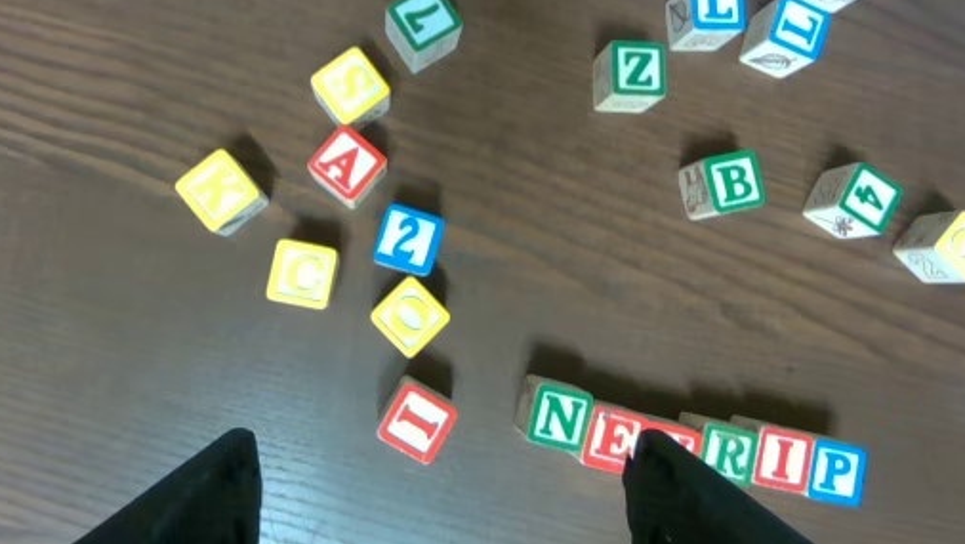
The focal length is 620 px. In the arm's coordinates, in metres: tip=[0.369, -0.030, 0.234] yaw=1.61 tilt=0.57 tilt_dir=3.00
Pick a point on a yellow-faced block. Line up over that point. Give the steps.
Yellow-faced block: pixel (410, 315)
Where the gripper would land: (384, 355)
Gap right in the picture ≈ 0.012 m
Gap up in the picture ≈ 0.022 m
Picture right, in the arm's axes = (cos(yaw), sin(yaw)) = (cos(1.61), sin(1.61)) = (-0.039, 0.999)
Picture up, in the arm's axes = (-sin(yaw), cos(yaw)) = (-0.999, -0.039)
Move = gap right × picture right + gap up × picture up = 0.012 × (-0.039, 0.999) + 0.022 × (-0.999, -0.039) = (-0.022, 0.011) m
Goal = tip + move = (0.369, -0.030) + (-0.022, 0.011) = (0.347, -0.019) m
Length of the move = √((-0.022)² + 0.011²) = 0.025 m
Already lined up (within 0.02 m)? 0.025 ≥ 0.02, so no
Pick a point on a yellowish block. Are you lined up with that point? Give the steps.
Yellowish block: pixel (351, 90)
Where the gripper would land: (384, 355)
Gap right in the picture ≈ -0.021 m
Gap up in the picture ≈ 0.133 m
Picture right, in the arm's axes = (cos(yaw), sin(yaw)) = (cos(1.61), sin(1.61)) = (-0.039, 0.999)
Picture up, in the arm's axes = (-sin(yaw), cos(yaw)) = (-0.999, -0.039)
Move = gap right × picture right + gap up × picture up = -0.021 × (-0.039, 0.999) + 0.133 × (-0.999, -0.039) = (-0.132, -0.026) m
Goal = tip + move = (0.369, -0.030) + (-0.132, -0.026) = (0.237, -0.056) m
Length of the move = √((-0.132)² + (-0.026)²) = 0.135 m
Lined up (within 0.02 m)? 0.135 ≥ 0.02, so no
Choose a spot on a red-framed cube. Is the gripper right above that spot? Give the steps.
Red-framed cube: pixel (348, 167)
Where the gripper would land: (384, 355)
Gap right in the picture ≈ -0.021 m
Gap up in the picture ≈ 0.094 m
Picture right, in the arm's axes = (cos(yaw), sin(yaw)) = (cos(1.61), sin(1.61)) = (-0.039, 0.999)
Picture up, in the arm's axes = (-sin(yaw), cos(yaw)) = (-0.999, -0.039)
Move = gap right × picture right + gap up × picture up = -0.021 × (-0.039, 0.999) + 0.094 × (-0.999, -0.039) = (-0.093, -0.025) m
Goal = tip + move = (0.369, -0.030) + (-0.093, -0.025) = (0.276, -0.055) m
Length of the move = √((-0.093)² + (-0.025)²) = 0.096 m
Lined up (within 0.02 m)? 0.096 ≥ 0.02, so no
